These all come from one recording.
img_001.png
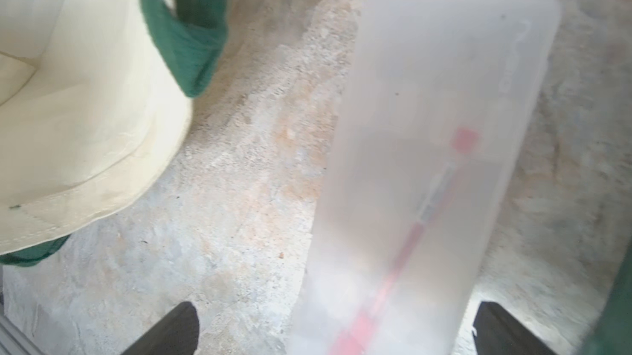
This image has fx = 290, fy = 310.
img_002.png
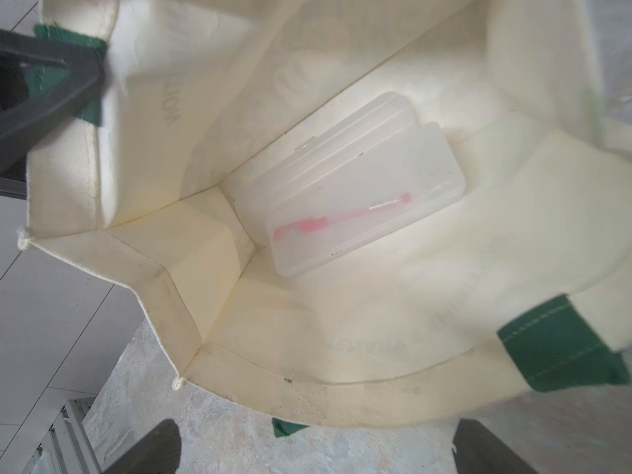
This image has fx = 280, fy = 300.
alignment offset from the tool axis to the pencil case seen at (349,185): right 2.9 cm, up 2.8 cm
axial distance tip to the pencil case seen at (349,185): 22.4 cm
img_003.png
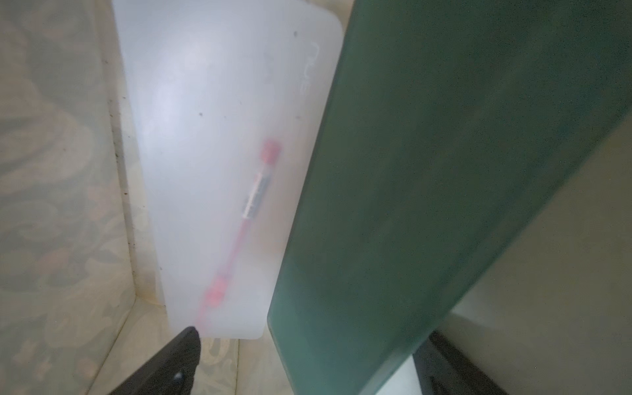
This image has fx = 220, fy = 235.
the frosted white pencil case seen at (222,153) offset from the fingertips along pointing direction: 3.9 cm
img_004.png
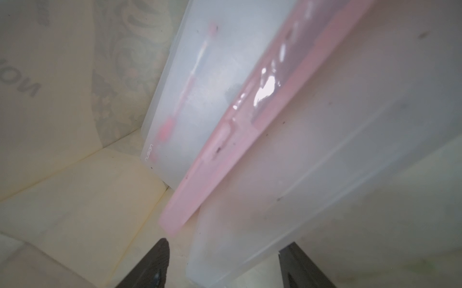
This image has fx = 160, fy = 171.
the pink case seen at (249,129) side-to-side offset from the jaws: right 1.1 cm
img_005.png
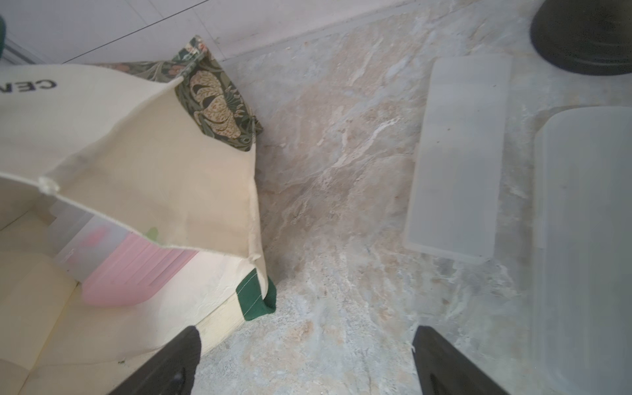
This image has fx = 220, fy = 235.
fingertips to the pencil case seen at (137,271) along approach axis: 15.0 cm
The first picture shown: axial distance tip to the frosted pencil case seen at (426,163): 5.1 cm
